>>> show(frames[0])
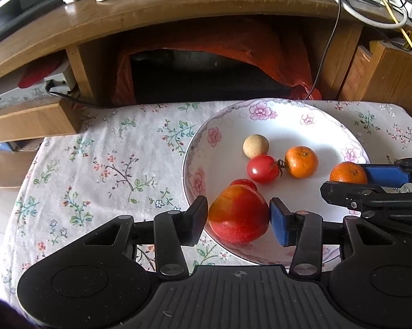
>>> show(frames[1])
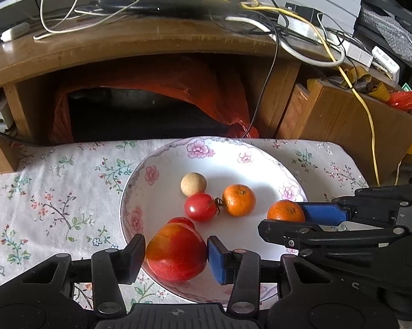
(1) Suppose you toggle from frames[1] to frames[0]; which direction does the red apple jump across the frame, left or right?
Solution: right
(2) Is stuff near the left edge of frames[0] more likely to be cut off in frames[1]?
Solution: yes
